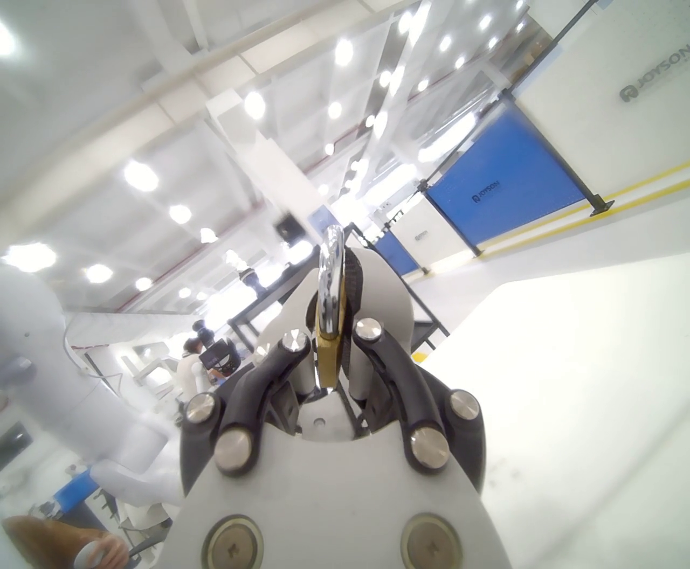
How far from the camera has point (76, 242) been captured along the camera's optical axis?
2.457m

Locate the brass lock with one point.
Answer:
(329, 327)

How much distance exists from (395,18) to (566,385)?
3.734 metres

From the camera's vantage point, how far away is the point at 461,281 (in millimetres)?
2985

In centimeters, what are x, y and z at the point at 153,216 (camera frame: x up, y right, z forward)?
(67.7, -216.1, 295.2)

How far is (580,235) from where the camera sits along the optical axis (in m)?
1.773

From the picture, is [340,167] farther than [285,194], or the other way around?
[340,167]

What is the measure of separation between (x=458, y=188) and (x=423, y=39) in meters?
1.802

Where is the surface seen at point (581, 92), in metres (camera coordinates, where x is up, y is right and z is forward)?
(1.151, 1.531, 1.480)

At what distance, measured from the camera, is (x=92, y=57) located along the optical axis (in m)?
1.501

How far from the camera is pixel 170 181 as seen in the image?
2.690 meters

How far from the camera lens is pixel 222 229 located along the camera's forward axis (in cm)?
405.9

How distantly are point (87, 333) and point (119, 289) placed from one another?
2.265ft

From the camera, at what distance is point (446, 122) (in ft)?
15.083

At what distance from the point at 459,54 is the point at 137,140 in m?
4.293

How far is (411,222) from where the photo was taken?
13.003 feet

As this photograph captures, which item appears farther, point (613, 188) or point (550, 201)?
point (550, 201)

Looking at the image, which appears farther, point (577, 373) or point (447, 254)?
point (447, 254)
